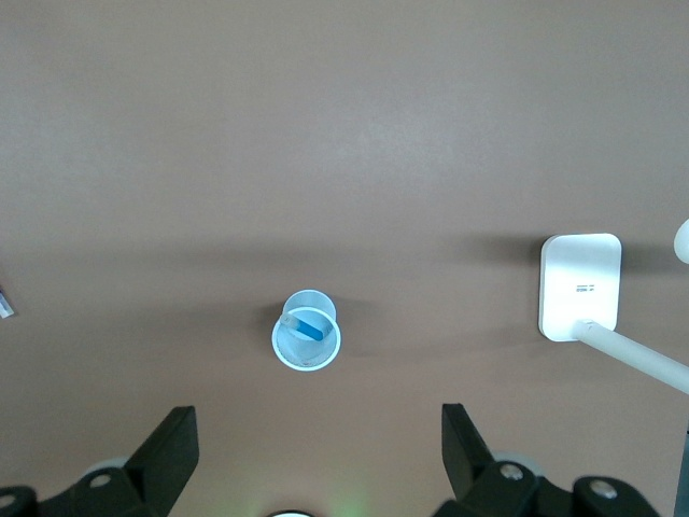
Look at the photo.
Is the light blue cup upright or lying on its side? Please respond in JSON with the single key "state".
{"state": "upright"}
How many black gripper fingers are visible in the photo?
Two
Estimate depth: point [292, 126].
592 mm.
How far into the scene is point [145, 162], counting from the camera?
593 mm.
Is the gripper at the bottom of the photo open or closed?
Open
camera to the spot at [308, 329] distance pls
622 mm.
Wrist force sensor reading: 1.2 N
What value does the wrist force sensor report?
1.2 N
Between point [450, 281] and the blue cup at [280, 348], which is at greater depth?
Point [450, 281].
